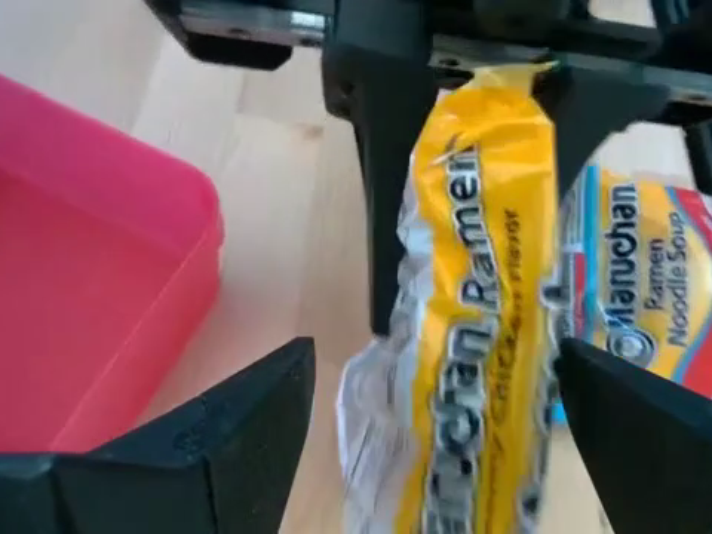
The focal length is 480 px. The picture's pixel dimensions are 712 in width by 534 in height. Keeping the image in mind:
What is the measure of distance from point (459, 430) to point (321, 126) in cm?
21.3

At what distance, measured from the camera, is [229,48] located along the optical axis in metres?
0.158

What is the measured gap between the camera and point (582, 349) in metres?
0.095

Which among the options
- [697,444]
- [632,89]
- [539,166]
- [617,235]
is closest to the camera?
[697,444]

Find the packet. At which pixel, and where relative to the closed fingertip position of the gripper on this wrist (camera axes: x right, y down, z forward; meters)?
[482, 267], offset (0.007, -0.020, -0.015)

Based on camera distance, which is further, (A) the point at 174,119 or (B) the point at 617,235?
(A) the point at 174,119

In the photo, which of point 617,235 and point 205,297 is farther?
point 617,235

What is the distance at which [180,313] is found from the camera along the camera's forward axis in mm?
185

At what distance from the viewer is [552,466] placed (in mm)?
210

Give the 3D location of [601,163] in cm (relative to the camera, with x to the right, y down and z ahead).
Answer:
(15.1, -6.3, 28.4)

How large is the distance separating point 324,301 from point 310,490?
8.1cm

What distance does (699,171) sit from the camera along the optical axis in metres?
0.293

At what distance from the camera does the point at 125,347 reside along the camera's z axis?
0.154 m

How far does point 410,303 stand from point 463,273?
1.3 centimetres

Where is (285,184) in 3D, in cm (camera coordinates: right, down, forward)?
(-3.6, -4.2, 25.0)

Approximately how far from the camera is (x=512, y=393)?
8.8 centimetres

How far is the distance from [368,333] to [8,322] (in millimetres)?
151

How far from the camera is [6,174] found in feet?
0.764
